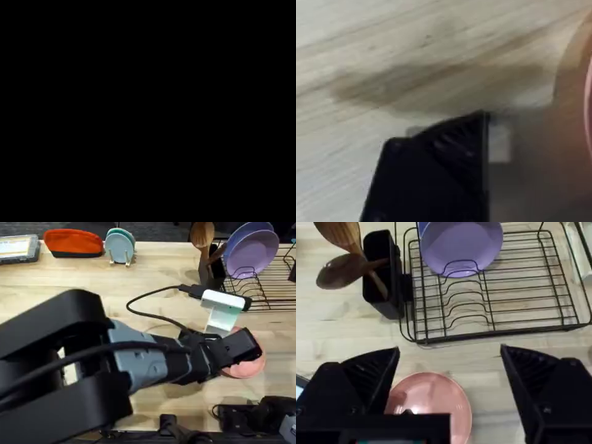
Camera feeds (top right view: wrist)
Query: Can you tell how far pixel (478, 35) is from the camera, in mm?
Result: 208 mm
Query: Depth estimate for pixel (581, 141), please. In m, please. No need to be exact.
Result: 0.21 m
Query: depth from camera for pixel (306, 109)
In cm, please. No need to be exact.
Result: 20 cm
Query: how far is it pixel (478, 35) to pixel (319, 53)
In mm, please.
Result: 85 mm
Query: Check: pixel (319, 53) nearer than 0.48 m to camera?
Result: yes
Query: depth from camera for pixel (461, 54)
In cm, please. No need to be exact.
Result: 21 cm
